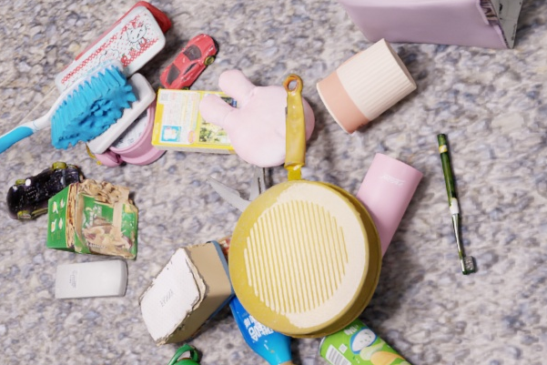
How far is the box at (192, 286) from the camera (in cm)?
114.9
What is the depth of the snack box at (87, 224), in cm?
128.9
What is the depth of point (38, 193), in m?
1.366
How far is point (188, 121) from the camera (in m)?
1.211
